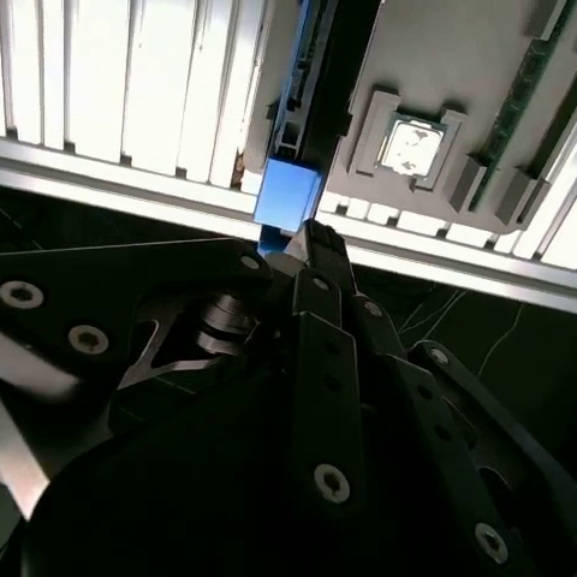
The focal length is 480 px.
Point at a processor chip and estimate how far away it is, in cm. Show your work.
Location: (411, 143)
Opposite edges: (401, 173), (420, 120)
Size in the image = √((420 − 401)² + (173 − 120)²) = 56 px
Physical size ≈ 3.5 cm
Depth = focal length × physical size / size in the image = 480 × 3.5 / 56 = 30.0 cm
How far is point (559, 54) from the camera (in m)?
0.286
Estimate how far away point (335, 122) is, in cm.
17.0
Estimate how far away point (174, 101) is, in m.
0.316
